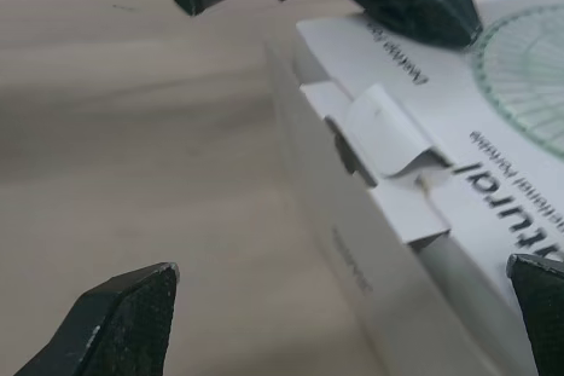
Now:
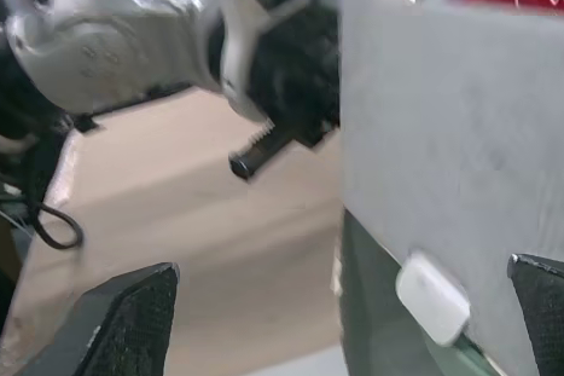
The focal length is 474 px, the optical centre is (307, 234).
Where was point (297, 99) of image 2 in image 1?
out of view
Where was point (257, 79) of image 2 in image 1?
out of view
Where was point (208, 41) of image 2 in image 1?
out of view
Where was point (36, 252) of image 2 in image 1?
out of view
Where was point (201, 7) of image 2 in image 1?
out of view
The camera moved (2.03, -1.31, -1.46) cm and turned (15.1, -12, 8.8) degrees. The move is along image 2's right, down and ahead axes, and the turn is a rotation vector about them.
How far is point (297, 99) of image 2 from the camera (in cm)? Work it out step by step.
Match in image 1: out of view, so can't triangulate
Estimated depth ≈ 21.6 cm
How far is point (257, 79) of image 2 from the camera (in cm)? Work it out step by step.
Match in image 1: out of view, so can't triangulate
Estimated depth ≈ 21.2 cm
